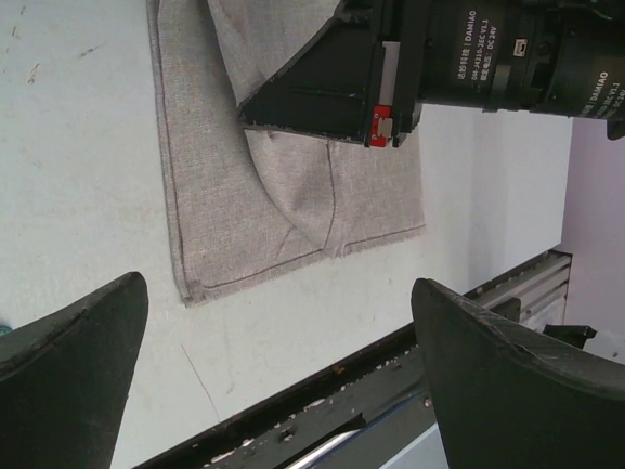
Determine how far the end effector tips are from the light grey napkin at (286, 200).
8.2 inches.

